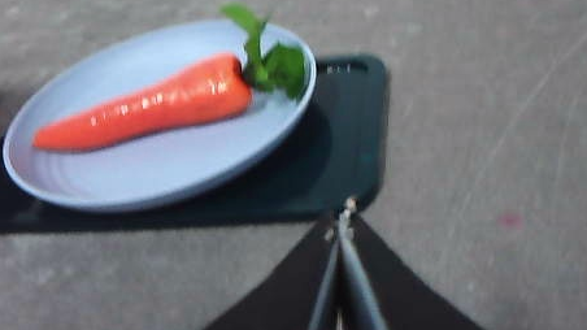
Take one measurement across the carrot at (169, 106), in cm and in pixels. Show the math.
Real span ≈ 12.5 cm
Endpoints: (56, 150), (242, 79)
Apparent span = √((242 − 56)² + (150 − 79)²) = 199 px
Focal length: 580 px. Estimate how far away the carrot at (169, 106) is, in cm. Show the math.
Distance = focal length × real span / apparent span = 580 × 12.5 / 199 = 36.4 cm
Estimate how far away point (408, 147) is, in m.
0.346
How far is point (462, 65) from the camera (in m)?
0.409
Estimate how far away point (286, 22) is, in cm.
51.3
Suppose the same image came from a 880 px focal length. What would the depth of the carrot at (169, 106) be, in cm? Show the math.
Distance = focal length × real span / apparent span = 880 × 12.5 / 199 = 55.3 cm
